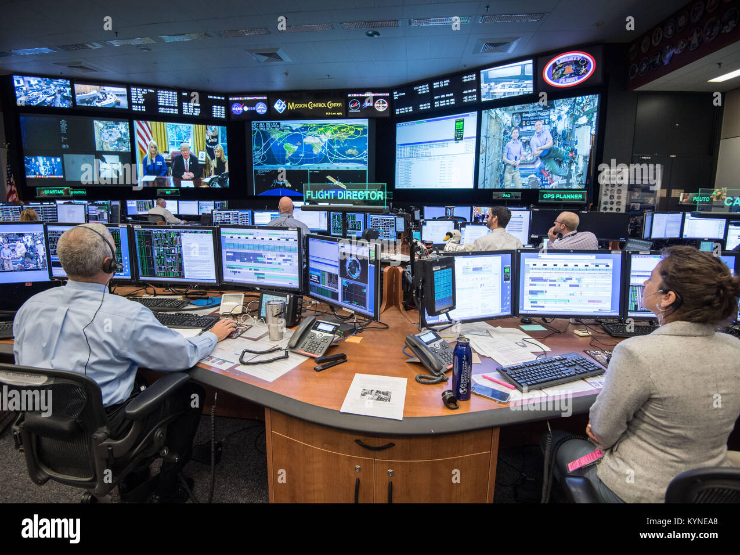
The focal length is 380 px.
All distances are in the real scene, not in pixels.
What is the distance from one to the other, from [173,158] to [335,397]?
8908 millimetres

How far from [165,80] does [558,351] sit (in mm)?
8945

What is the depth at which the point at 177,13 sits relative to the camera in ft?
15.3

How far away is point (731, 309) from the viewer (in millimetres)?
1099

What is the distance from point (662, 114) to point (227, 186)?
8476mm

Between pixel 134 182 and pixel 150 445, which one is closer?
pixel 150 445

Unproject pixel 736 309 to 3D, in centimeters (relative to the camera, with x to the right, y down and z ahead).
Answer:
(107, 9, 110)

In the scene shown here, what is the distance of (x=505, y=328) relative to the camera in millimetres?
2096

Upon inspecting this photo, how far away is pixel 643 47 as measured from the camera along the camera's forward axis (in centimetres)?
511

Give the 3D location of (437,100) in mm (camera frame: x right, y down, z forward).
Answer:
(1276, -3362, 7174)

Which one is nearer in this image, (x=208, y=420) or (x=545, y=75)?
(x=208, y=420)

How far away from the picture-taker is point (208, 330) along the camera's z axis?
199cm

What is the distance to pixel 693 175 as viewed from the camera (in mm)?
5833

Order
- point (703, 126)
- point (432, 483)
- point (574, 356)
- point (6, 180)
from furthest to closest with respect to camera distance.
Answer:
point (6, 180), point (703, 126), point (574, 356), point (432, 483)

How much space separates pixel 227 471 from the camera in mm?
2134

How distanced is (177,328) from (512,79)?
641 cm

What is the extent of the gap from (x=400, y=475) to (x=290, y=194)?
8172 mm

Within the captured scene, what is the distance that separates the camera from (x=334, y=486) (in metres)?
1.42

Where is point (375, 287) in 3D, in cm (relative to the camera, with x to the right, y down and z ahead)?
(3, 5, 184)

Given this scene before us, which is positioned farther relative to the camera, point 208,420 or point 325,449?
point 208,420

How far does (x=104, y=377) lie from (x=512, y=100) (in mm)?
6891

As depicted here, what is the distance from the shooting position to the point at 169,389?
1.46 metres

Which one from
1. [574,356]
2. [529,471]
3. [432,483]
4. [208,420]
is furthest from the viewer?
[208,420]
